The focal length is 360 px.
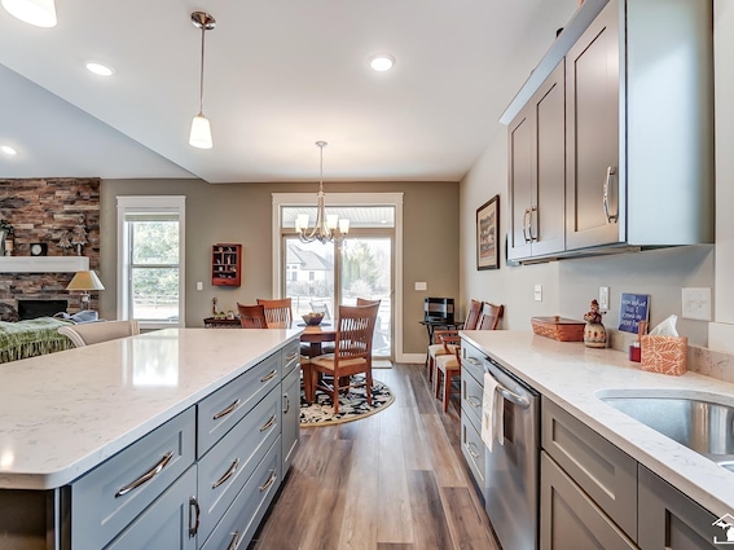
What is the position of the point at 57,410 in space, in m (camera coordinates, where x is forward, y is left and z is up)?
(0.91, 0.76, -0.33)

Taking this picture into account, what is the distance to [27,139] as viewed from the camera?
4.83 m

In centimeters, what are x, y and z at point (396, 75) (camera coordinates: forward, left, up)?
(250, -21, 138)

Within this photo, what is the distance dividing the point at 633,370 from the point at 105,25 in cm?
313

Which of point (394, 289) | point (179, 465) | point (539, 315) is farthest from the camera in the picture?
point (394, 289)

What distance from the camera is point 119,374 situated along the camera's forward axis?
49.4 inches

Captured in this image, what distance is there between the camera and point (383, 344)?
17.7 ft

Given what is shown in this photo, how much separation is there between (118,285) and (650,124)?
6.45 metres

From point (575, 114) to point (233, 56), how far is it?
2037 millimetres

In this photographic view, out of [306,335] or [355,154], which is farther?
[355,154]

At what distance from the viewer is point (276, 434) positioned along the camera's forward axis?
6.29ft

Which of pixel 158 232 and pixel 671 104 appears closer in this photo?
pixel 671 104

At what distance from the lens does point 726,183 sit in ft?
3.69

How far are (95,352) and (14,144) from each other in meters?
5.24

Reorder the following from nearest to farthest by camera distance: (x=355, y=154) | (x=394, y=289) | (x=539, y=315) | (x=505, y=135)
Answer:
(x=539, y=315) → (x=505, y=135) → (x=355, y=154) → (x=394, y=289)

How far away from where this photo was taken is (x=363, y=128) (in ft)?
11.2

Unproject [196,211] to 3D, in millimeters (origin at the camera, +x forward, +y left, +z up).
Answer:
(5479, 2538, 948)

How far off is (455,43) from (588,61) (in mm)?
1024

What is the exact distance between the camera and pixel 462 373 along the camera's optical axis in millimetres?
2309

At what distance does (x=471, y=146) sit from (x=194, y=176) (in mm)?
4037

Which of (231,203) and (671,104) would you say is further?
(231,203)

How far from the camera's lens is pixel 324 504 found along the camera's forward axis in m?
1.94

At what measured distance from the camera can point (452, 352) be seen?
139 inches
